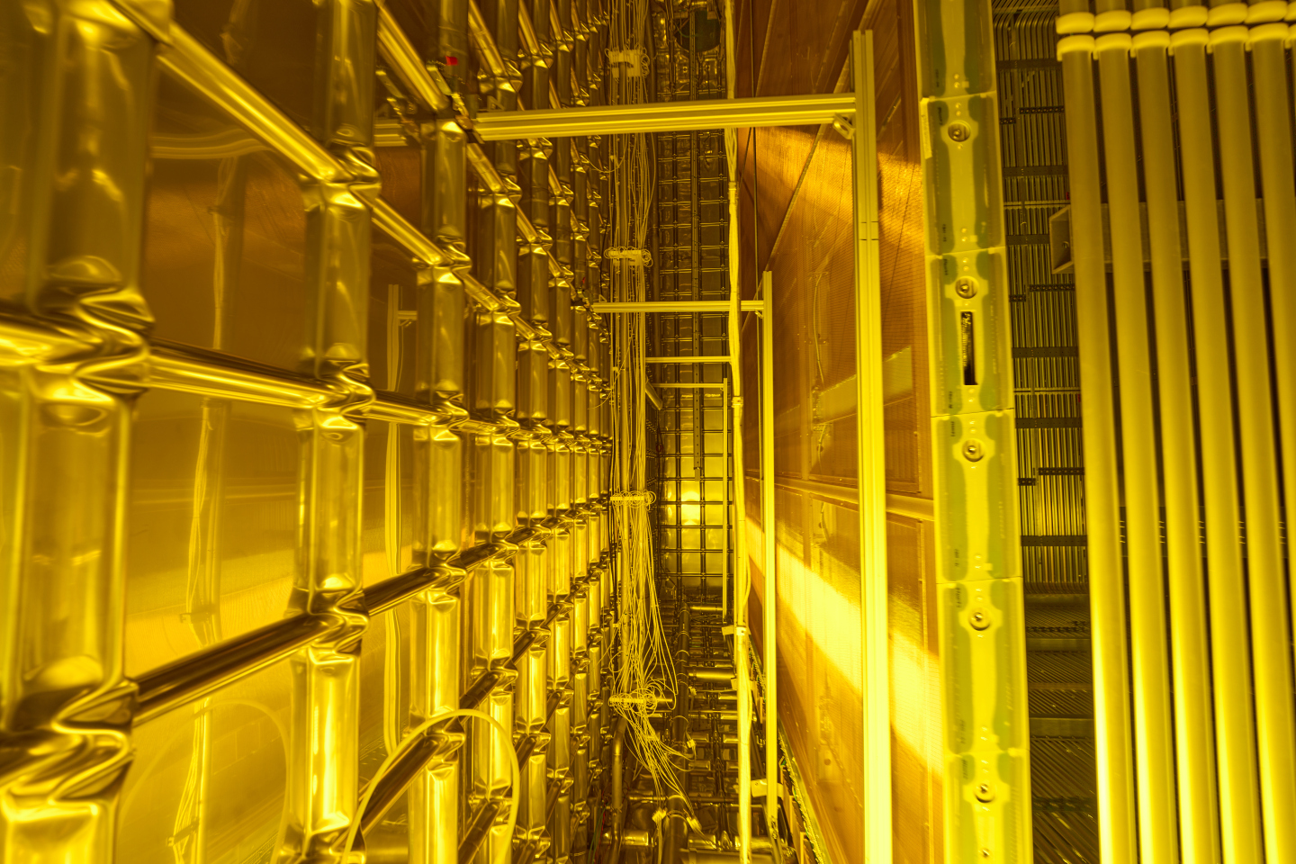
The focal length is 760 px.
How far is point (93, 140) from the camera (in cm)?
81.4
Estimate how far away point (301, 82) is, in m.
1.27
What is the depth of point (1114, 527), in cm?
132.0
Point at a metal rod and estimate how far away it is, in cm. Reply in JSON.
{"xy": [769, 562], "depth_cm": 304.4}
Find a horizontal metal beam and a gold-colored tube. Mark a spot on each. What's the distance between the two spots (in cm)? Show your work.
Horizontal metal beam: at (668, 117), depth ≈ 168.0 cm
Gold-colored tube: at (1216, 471), depth ≈ 128.8 cm
Difference in the image plane ≈ 119.7 cm
Depth difference = 168.0 − 128.8 = 39.2 cm
Distance = √(difference in the image plane² + depth difference²) = √(119.7² + 39.2²) = 126.0 cm
